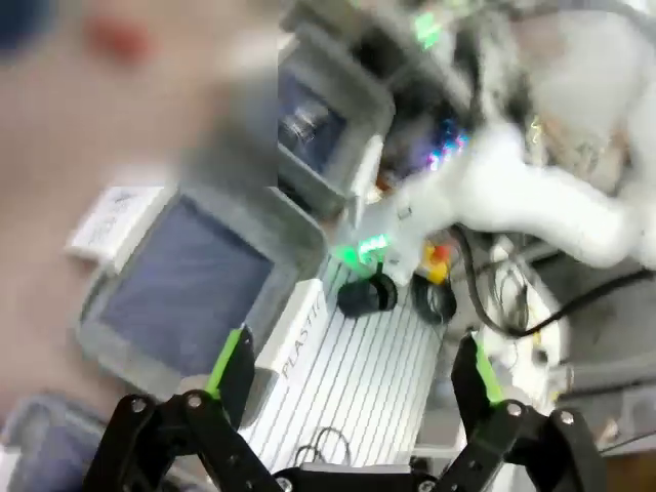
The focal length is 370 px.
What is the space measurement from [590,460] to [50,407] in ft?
1.53

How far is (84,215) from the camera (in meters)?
0.41

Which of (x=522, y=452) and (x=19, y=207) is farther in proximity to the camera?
(x=19, y=207)

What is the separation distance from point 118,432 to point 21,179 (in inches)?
19.21

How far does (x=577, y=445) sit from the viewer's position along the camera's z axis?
0.242ft

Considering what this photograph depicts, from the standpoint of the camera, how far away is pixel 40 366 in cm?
31.8

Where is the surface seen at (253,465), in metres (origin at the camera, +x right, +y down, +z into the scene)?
(-0.019, 0.045, 0.074)

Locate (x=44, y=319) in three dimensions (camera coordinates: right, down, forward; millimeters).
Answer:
(-344, 64, 340)

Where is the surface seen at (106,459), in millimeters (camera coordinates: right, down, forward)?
(-55, 47, 68)

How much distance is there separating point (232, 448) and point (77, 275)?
42.9 centimetres

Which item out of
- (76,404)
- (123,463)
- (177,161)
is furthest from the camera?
(177,161)

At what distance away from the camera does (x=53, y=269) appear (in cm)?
36.7

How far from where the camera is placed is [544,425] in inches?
3.42

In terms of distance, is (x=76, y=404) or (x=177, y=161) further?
(x=177, y=161)

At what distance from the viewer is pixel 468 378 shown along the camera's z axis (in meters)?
0.12

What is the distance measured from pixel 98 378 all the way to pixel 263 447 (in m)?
0.23

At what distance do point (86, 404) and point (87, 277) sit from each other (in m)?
0.16

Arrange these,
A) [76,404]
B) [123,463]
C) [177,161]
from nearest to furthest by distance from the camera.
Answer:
[123,463], [76,404], [177,161]

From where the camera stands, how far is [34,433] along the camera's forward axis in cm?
27.9

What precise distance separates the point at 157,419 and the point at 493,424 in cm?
9.0

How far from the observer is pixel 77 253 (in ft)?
1.28

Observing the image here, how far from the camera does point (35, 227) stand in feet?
1.19
